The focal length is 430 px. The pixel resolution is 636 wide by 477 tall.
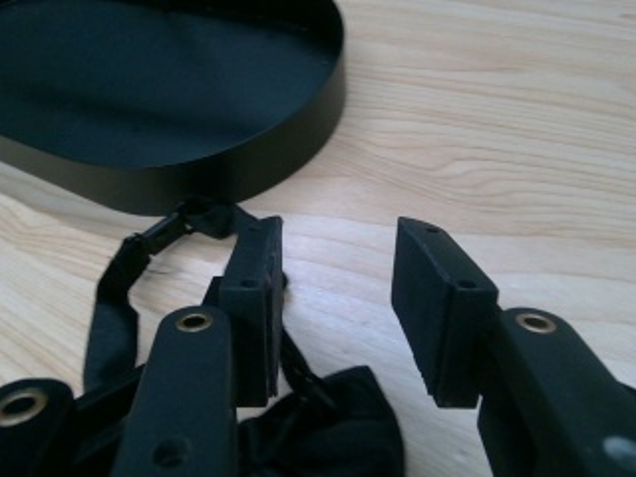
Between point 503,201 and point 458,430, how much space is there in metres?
0.089

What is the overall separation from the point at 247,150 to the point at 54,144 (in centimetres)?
12.0

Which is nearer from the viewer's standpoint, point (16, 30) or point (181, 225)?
point (181, 225)

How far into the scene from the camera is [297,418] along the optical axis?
0.109 meters

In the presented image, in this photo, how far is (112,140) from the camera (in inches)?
8.29

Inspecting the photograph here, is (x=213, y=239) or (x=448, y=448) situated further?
(x=213, y=239)

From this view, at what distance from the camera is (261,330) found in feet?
0.250

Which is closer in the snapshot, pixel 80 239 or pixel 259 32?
pixel 80 239

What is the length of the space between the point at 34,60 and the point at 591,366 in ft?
1.042

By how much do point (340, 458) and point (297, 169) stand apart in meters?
0.119

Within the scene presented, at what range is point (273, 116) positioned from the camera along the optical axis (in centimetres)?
20.9

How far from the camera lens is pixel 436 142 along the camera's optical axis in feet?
0.629

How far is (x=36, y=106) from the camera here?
0.232m

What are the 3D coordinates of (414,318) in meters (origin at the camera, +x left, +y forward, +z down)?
(-0.020, 0.092, 0.017)

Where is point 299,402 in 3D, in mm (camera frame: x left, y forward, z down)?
(5, 113, 43)

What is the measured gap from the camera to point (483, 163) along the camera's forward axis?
183mm

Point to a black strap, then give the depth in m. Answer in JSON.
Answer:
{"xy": [122, 289], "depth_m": 0.156}

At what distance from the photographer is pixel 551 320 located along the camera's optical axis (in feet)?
0.232
